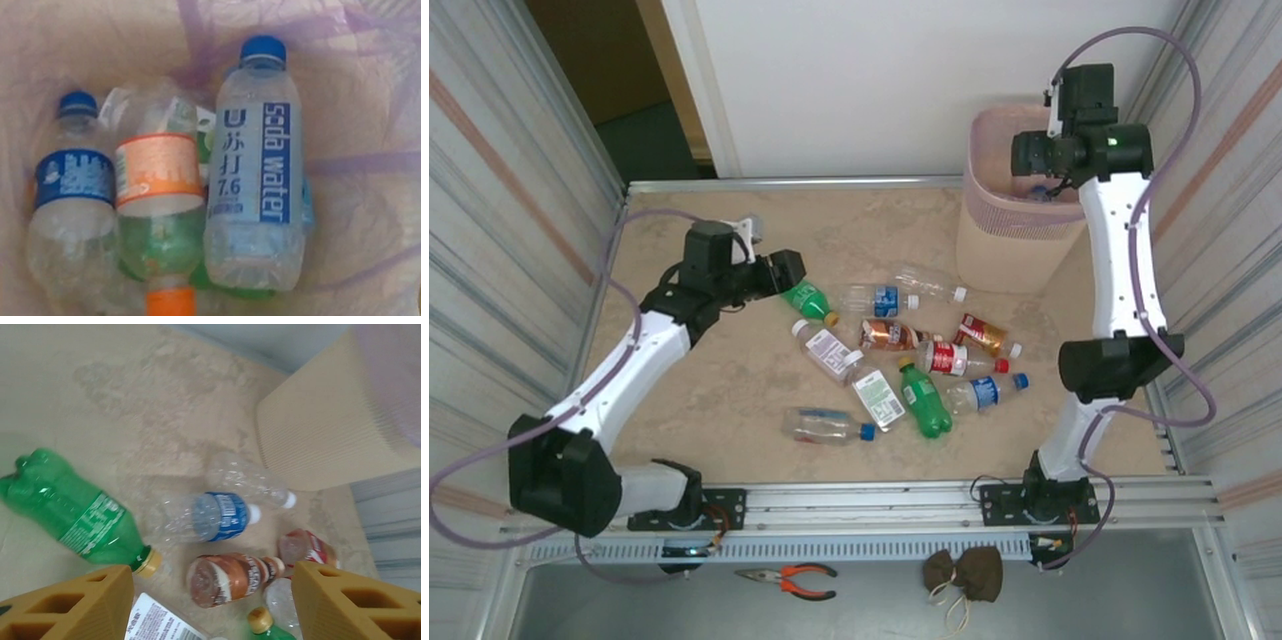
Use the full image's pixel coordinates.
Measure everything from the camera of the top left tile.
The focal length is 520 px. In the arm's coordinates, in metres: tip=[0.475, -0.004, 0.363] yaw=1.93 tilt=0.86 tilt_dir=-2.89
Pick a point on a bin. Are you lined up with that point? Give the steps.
Bin: at (352, 94)
Where the gripper would land if lowered straight down: (160, 286)
Error right in the picture ≈ 0.109 m
Error up in the picture ≈ 0.109 m
Picture right, in the arm's axes = (cos(yaw), sin(yaw)) = (cos(1.93), sin(1.93)) = (-0.352, 0.936)
Picture up, in the arm's axes = (-sin(yaw), cos(yaw)) = (-0.936, -0.352)
Move = error right × picture right + error up × picture up = 0.109 × (-0.352, 0.936) + 0.109 × (-0.936, -0.352) = (-0.140, 0.064) m
New position = tip + move = (0.475, -0.004) + (-0.140, 0.064) = (0.335, 0.060) m
Length of the move = √((-0.140)² + 0.064²) = 0.154 m
Lined up (within 0.02 m)? 0.154 ≥ 0.02, so no
